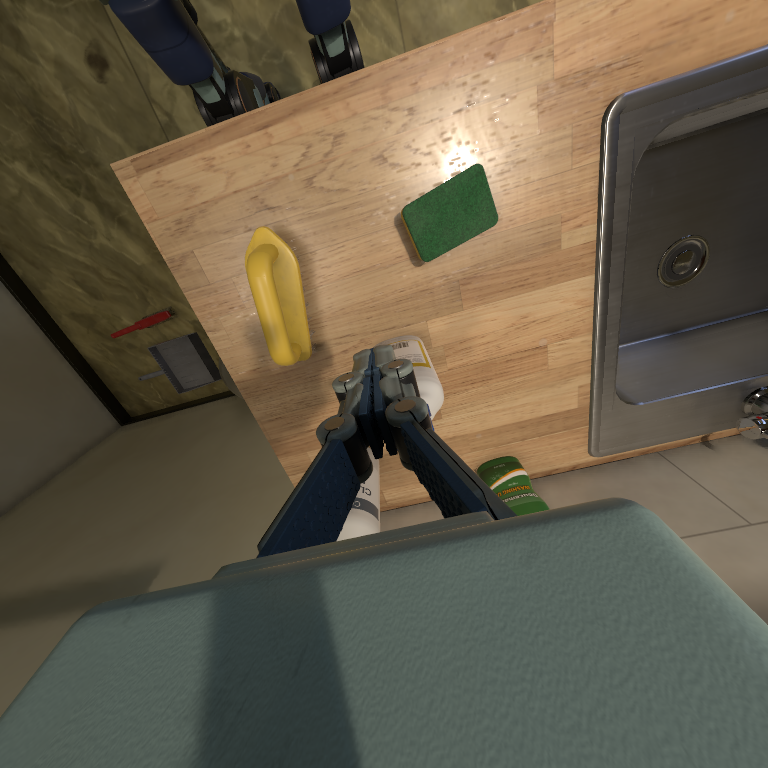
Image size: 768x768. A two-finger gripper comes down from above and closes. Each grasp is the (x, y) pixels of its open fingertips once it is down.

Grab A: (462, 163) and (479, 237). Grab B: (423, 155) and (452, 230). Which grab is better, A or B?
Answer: A

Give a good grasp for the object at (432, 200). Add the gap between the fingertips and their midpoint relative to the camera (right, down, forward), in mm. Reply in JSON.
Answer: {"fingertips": [[431, 178], [459, 252]], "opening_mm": 86, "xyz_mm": [74, -198, 350]}

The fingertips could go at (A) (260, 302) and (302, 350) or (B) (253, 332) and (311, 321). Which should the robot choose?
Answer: B

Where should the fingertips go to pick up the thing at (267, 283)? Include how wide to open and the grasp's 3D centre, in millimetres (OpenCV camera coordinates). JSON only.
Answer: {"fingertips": [[241, 291], [309, 315]], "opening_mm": 79, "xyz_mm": [-126, -94, 346]}

